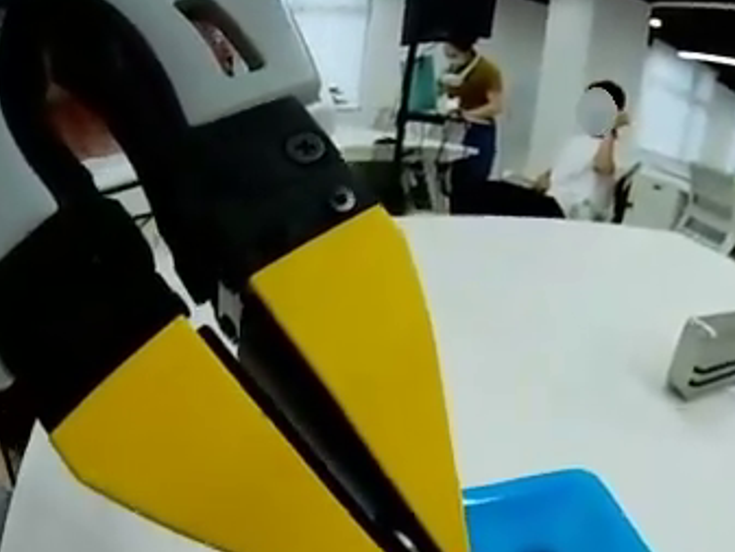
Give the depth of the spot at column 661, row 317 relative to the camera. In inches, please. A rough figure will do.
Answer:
18
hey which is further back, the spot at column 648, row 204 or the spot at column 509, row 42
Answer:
spot at column 509, row 42
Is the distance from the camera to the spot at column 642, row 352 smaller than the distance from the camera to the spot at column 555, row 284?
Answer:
yes
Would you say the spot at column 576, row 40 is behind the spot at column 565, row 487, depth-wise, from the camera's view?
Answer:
yes
